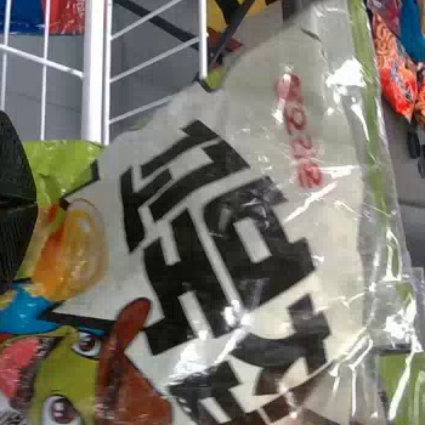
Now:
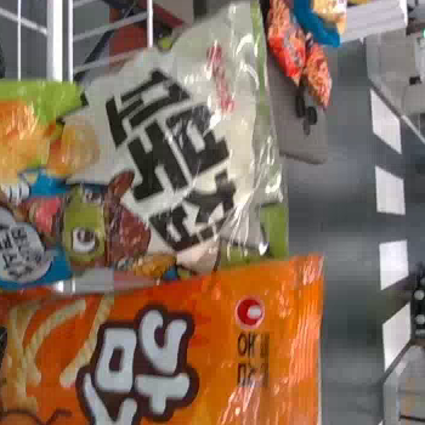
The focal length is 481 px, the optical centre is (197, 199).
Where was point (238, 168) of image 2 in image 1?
[333, 290]
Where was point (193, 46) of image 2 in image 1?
[256, 80]
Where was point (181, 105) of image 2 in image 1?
[230, 181]
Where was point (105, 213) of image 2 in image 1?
[100, 372]
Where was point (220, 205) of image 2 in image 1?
[300, 361]
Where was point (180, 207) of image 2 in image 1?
[225, 365]
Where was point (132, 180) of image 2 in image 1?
[147, 315]
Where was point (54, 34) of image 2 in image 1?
[90, 76]
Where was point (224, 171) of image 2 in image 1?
[306, 298]
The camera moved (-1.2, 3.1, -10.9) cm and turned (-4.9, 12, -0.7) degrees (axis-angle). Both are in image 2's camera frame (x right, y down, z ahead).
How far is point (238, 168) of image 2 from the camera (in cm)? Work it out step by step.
Same point in image 1: (333, 290)
Lens distortion: small
With the camera's turn undone = (333, 290) rotated by (4.9, -12, 0.7) degrees = (227, 246)
Shift in y = 246 - 168 = 78 px
Pixels from centre = 246 - 199 = 47 px
Depth = (focal length * move down - pixels from centre * move ahead) / shift = (481 * 3.1 - 47 * (-10.9)) / 78 = (1491.1 - (-512.3)) / 78 = 2003.4 / 78 = 25.7 cm
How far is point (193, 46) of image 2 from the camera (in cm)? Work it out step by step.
Same point in image 1: (256, 80)
Lens distortion: small
With the camera's turn undone = (256, 80) rotated by (4.9, -12, 0.7) degrees = (157, 36)
Shift in x = 157 - 193 = -36 px
Pixels from centre = 157 - 197 = -40 px
Depth = (focal length * move right - pixels from centre * move ahead) / shift = (481 * (-1.2) - (-40) * (-10.9)) / (-36) = (-577.2 - 436) / (-36) = -1013.2 / (-36) = 28.1 cm
